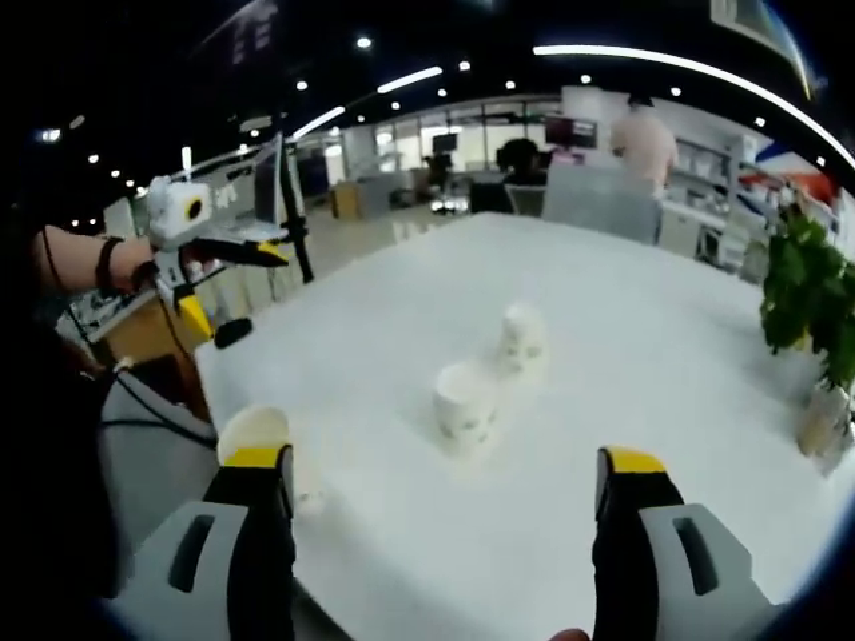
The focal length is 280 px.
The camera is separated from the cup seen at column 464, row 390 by 0.236 metres.
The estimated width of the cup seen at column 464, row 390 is 0.055 metres.
